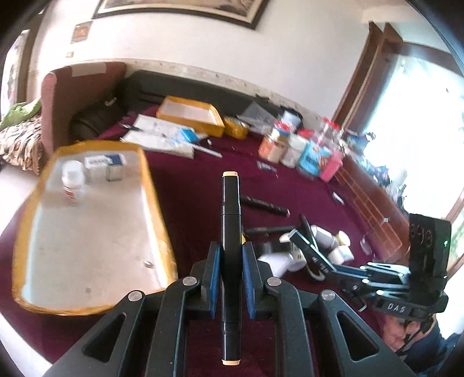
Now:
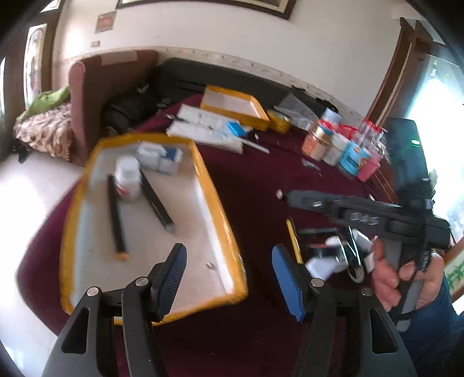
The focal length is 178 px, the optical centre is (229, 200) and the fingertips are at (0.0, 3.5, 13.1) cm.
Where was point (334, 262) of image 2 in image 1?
[287, 259]
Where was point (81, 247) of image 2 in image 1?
[34, 245]
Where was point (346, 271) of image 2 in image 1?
[305, 269]
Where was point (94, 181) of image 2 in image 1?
[49, 187]
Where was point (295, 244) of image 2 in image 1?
[243, 242]
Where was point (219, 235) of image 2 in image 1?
[157, 234]
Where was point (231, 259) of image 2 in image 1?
[165, 256]
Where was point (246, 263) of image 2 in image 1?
[184, 261]
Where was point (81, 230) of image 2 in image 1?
[34, 230]
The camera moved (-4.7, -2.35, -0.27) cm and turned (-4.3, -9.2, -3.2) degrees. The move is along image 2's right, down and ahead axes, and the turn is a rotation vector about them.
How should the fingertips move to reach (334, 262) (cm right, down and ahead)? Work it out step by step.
In image 1: (287, 259)
Lens distortion: too large to triangulate
Depth ≈ 22.6 cm
Right of the camera ≈ 16.0 cm
Down from the camera ≈ 9.5 cm
Offset = (right, down, depth) - fingertips = (16.0, 9.5, 22.6) - (0.0, 3.5, 13.1) = (16.0, 6.0, 9.5) cm
Between the fingers? no
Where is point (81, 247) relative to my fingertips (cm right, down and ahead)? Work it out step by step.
In image 1: (34, 245)
Lens distortion: too large to triangulate
Depth ≈ 15.5 cm
Right of the camera ≈ -17.9 cm
Down from the camera ≈ 5.8 cm
Offset = (right, down, depth) - fingertips = (-17.9, 5.8, 15.5) - (0.0, 3.5, 13.1) = (-17.9, 2.3, 2.4) cm
Between the fingers? no
